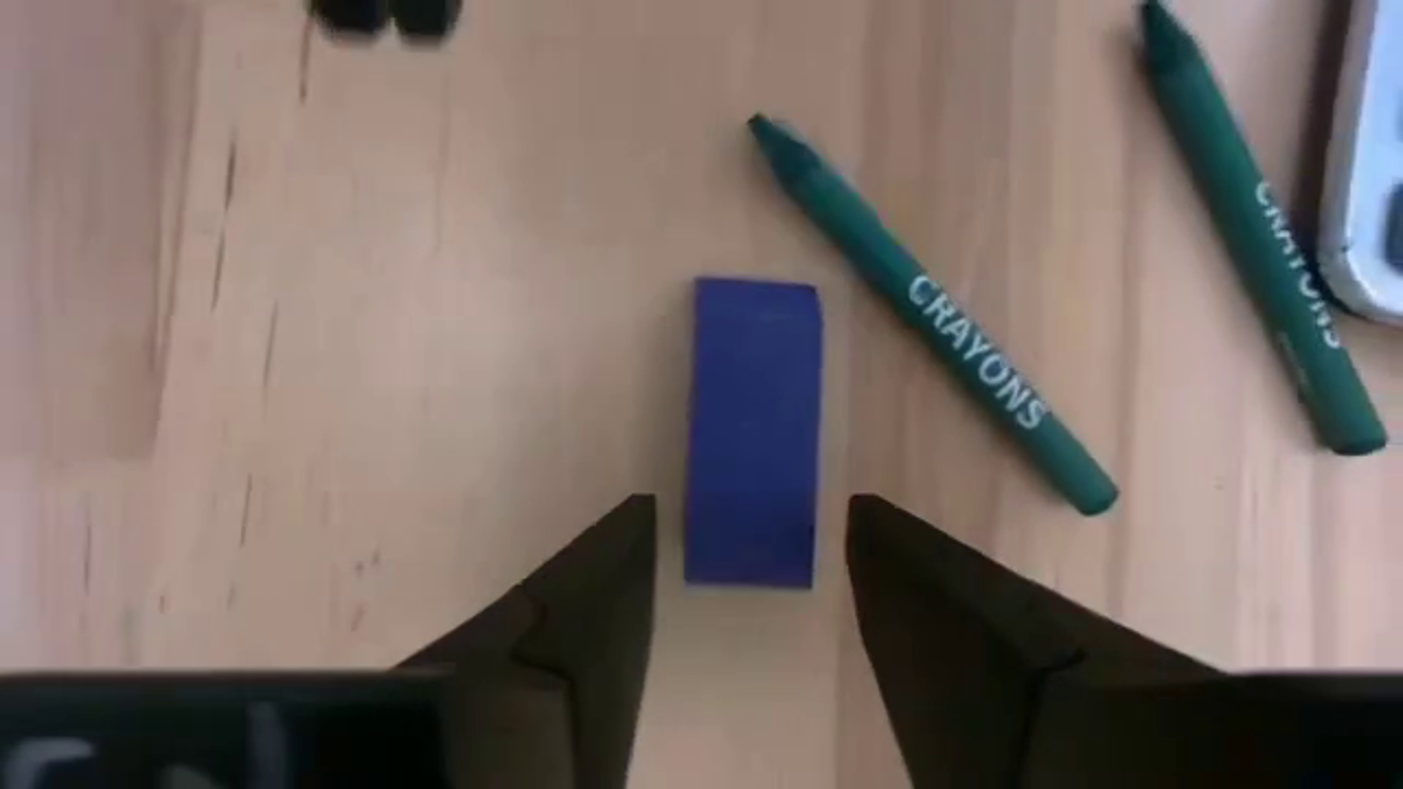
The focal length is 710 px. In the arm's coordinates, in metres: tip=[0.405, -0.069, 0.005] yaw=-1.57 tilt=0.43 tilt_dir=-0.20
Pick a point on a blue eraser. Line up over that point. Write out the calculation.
Blue eraser: at (755, 428)
Spot straight below the gripper: (765, 521)
Gap right in the picture: about -0.002 m
Gap up in the picture: about 0.014 m
Picture right, in the arm's axes = (cos(yaw), sin(yaw)) = (cos(-1.57), sin(-1.57)) = (0.001, -1.000)
Picture up, in the arm's axes = (-sin(yaw), cos(yaw)) = (1.000, 0.001)
Move = gap right * picture right + gap up * picture up = -0.002 * (0.001, -1.000) + 0.014 * (1.000, 0.001) = (0.014, 0.002) m
New position = tip + move = (0.405, -0.069) + (0.014, 0.002) = (0.419, -0.067) m
Distance to move = sqrt(0.014^2 + 0.002^2) = 0.014 m
Lined up before moving (within 0.02 m)? 0.014 < 0.02, so yes
